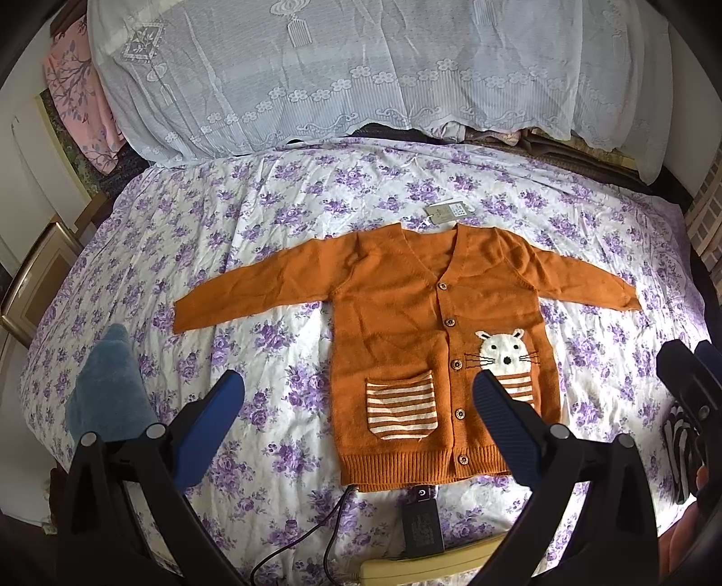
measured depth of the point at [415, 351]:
13.1 inches
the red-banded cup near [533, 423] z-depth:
Red-banded cup not found
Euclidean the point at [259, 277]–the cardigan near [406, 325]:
9.4 inches
